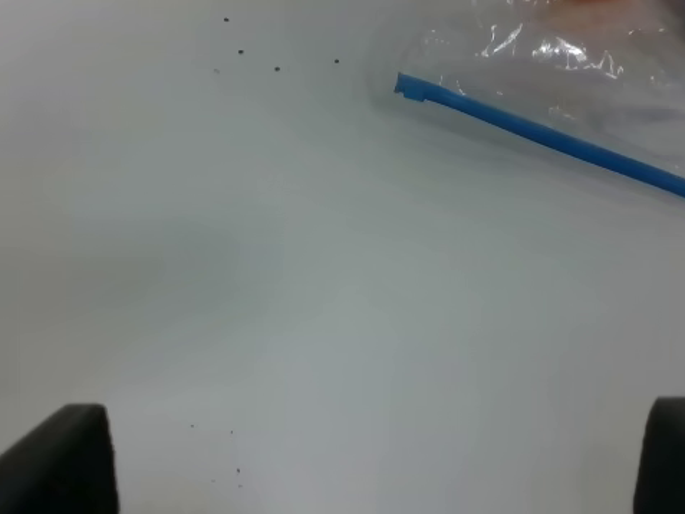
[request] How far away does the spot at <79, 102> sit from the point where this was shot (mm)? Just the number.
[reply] 456
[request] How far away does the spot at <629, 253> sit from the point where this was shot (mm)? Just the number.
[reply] 455
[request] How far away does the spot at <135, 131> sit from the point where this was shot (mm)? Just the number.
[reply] 454
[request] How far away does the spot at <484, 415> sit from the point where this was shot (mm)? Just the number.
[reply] 418
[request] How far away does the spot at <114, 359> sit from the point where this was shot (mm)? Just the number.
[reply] 417
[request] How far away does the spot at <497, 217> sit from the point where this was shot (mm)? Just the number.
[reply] 456
